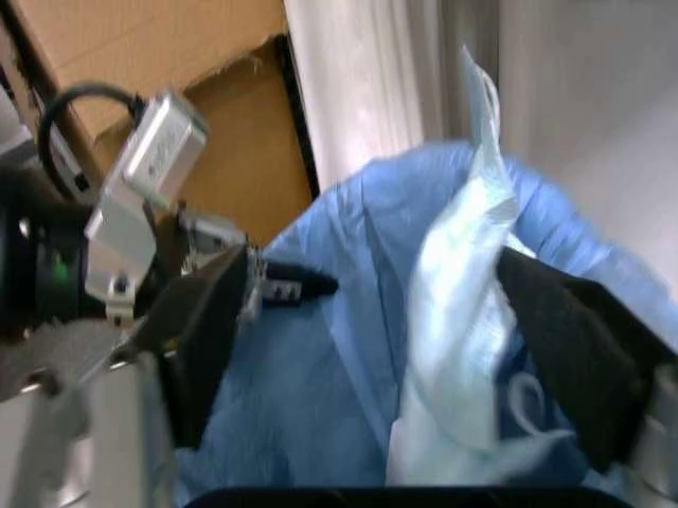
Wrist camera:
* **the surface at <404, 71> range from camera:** 54.1 centimeters
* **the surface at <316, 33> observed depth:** 54.9 centimeters
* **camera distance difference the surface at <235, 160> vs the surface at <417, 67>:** 15.2 centimeters
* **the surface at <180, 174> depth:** 23.4 centimeters
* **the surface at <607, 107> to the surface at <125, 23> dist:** 61.3 centimeters
